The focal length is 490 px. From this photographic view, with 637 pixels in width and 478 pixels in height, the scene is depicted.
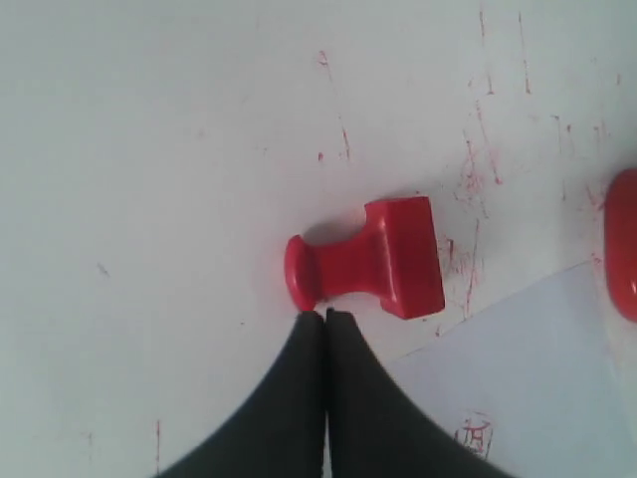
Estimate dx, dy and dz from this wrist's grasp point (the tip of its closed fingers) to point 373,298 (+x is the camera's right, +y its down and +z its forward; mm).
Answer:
(20, 0, 72)

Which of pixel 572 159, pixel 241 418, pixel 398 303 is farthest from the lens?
pixel 572 159

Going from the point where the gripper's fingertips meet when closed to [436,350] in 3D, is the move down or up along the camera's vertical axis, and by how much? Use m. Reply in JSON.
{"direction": "down", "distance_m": 0.023}

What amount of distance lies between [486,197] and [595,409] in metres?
0.116

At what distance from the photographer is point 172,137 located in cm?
16.5

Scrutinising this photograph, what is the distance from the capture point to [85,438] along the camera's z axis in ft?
0.499

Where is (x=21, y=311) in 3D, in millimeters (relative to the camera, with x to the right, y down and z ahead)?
(-88, 28, 147)

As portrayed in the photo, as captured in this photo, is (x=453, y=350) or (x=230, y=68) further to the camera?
(x=453, y=350)

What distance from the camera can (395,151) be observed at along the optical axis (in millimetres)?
197

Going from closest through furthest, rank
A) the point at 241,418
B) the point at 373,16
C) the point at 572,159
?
the point at 241,418 < the point at 373,16 < the point at 572,159

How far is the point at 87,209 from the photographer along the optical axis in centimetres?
15.5

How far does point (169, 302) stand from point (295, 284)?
4.2 centimetres

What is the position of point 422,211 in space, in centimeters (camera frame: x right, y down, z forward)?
(3.7, -0.2, 17.4)

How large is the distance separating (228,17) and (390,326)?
13.0 centimetres

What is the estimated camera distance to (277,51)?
0.181m

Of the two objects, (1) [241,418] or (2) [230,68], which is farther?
(2) [230,68]

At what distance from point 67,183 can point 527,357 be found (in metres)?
0.196

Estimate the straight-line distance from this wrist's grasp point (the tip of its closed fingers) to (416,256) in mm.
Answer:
65

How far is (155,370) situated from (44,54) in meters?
0.105

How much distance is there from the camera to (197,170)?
0.551ft

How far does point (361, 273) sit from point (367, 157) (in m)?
0.047

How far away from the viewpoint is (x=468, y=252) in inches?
8.22

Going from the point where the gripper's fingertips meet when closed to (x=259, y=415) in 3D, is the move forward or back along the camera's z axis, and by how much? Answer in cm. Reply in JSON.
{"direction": "back", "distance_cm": 4.6}

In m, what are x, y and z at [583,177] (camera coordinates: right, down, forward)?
(0.127, -0.019, 0.236)

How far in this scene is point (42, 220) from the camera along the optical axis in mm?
150

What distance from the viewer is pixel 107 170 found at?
0.517ft
